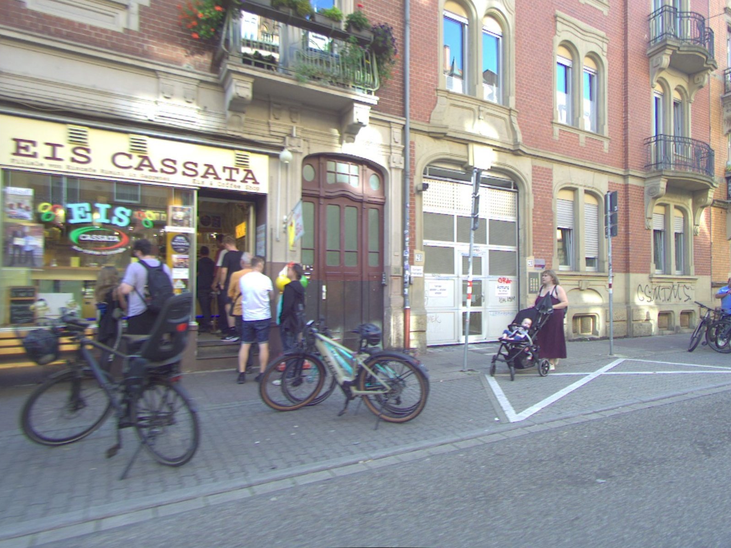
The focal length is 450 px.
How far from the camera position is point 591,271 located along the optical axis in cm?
1165

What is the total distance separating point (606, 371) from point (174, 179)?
7.37 m

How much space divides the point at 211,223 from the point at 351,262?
5403 millimetres

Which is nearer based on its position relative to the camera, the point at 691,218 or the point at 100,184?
the point at 100,184

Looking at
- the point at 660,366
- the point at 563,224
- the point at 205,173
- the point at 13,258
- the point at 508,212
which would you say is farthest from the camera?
the point at 563,224

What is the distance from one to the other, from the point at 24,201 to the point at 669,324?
1546 cm

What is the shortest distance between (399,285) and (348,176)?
120 inches

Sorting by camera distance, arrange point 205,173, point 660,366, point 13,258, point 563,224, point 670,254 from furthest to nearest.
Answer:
point 670,254
point 563,224
point 660,366
point 205,173
point 13,258

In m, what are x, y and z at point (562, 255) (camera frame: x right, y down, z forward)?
(5.23, -0.47, 11.77)

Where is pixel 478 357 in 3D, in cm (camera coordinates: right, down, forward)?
(203, 145, 799)

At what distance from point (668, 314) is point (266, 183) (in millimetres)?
12435

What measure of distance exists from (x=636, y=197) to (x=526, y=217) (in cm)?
445

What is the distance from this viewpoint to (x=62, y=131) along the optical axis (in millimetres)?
6317

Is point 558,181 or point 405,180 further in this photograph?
point 558,181

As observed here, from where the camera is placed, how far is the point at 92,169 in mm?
6423

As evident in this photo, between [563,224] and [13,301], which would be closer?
[13,301]

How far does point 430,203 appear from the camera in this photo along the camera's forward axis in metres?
9.57

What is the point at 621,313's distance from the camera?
1215 cm

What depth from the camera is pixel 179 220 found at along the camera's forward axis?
7017mm

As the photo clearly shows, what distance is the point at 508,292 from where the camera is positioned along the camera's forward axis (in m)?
10.7

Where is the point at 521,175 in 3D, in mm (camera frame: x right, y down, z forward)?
(3735, -2275, 10648)

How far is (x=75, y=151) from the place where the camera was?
637 cm

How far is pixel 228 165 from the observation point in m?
7.32
